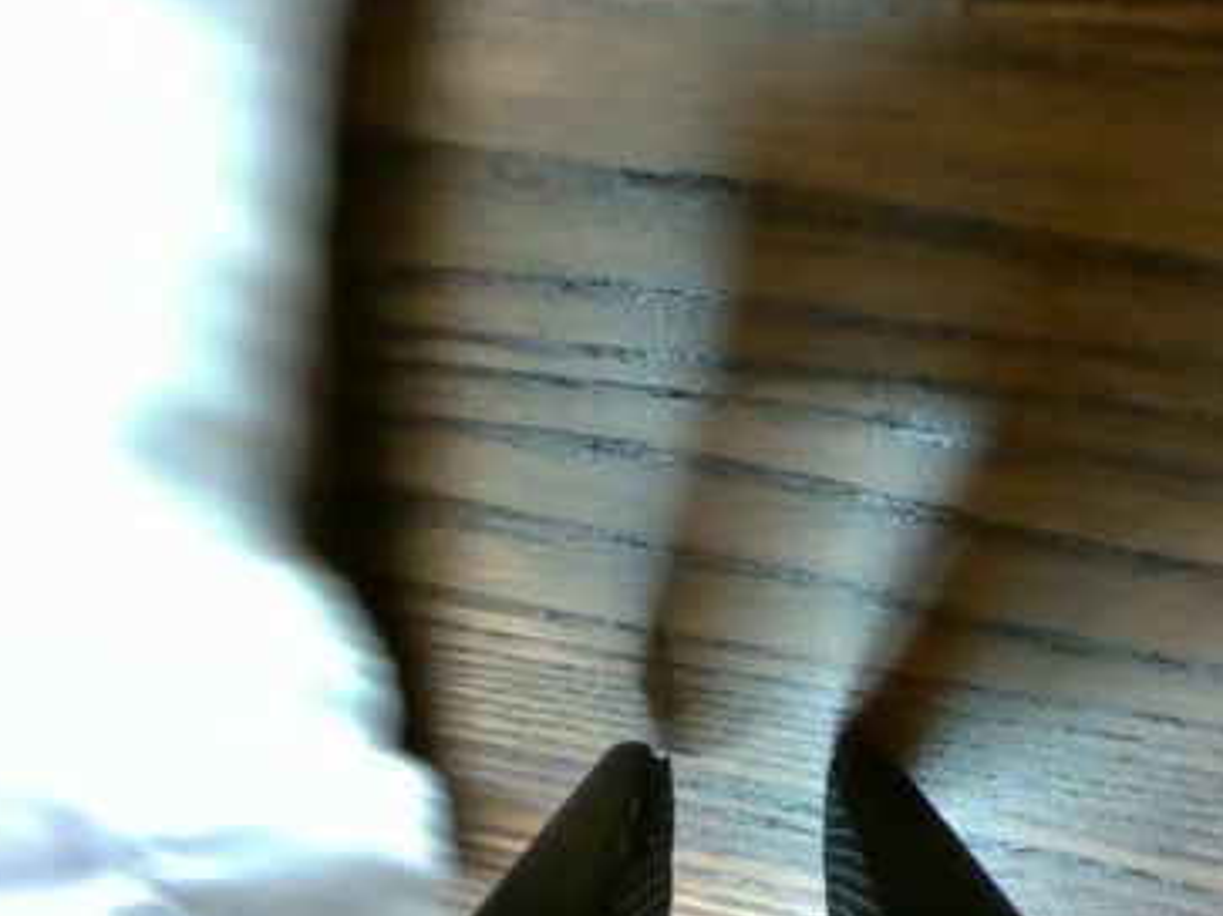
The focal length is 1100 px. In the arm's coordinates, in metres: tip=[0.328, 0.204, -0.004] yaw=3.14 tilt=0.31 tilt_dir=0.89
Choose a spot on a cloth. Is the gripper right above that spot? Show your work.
Cloth: pixel (55, 796)
Going straight down, the gripper lands at: (752, 762)
Gap right in the picture ~ -0.083 m
Gap up in the picture ~ -0.029 m
Picture right, in the arm's axes = (cos(yaw), sin(yaw)) = (cos(3.14), sin(3.14)) = (-1.000, 0.002)
Picture up, in the arm's axes = (-sin(yaw), cos(yaw)) = (-0.002, -1.000)
Move = gap right * picture right + gap up * picture up = -0.083 * (-1.000, 0.002) + (-0.029) * (-0.002, -1.000) = (0.083, 0.029) m
Target = tip + move = (0.328, 0.204) + (0.083, 0.029) = (0.411, 0.233) m
Length of the move = sqrt(0.083**2 + 0.029**2) = 0.088 m
Lined up (within 0.02 m)? 0.088 >= 0.02, so no
